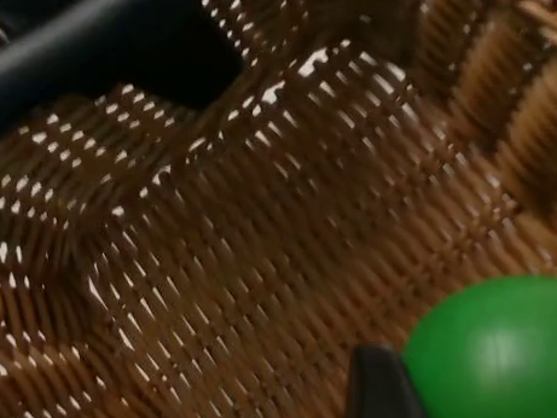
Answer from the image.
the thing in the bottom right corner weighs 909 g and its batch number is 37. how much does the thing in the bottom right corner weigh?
909 g
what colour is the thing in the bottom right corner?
bright green
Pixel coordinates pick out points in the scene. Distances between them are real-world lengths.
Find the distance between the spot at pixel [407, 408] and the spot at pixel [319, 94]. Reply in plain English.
Looks like 175 millimeters.
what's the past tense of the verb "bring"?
the past tense of "bring" is "brought".
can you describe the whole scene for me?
the view is filled with shiny brown wicker-like weaving that curves up at the sides. a smooth green rounded object sits at the bottom right with a dark piece beside it, and another dark shape cuts across the top left.
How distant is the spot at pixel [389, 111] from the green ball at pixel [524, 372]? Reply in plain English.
It comes to 159 millimeters.
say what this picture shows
a close-up of a brown woven surface, like the inside of a wicker basket, with a smooth green round object in the corner.
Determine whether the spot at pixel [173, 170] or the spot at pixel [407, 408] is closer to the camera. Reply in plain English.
The spot at pixel [407, 408], it seems.
